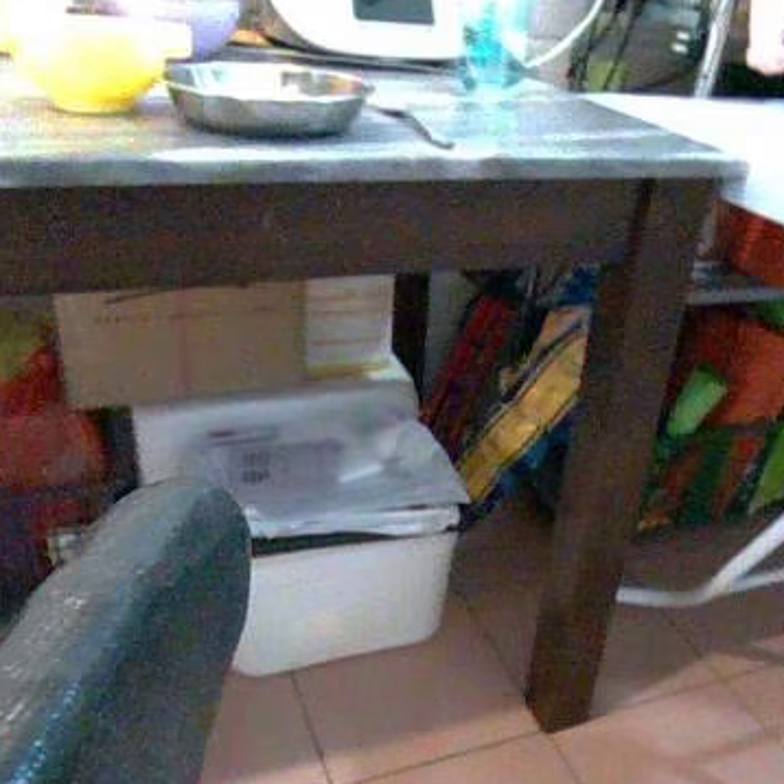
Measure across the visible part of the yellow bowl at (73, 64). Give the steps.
Real span ≈ 9.9 cm
Endpoints: (18, 64), (163, 64)
Span in the image = 163 − 18 = 145 px
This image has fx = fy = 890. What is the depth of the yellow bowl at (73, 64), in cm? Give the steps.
Depth = focal length × real span / span in the image = 890 × 9.9 / 145 = 60.8 cm
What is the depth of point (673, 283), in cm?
82.4
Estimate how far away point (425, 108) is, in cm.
81.6
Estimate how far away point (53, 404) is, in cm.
111.7
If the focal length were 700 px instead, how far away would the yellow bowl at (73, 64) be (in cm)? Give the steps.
Depth = focal length × real span / span in the image = 700 × 9.9 / 145 = 47.8 cm
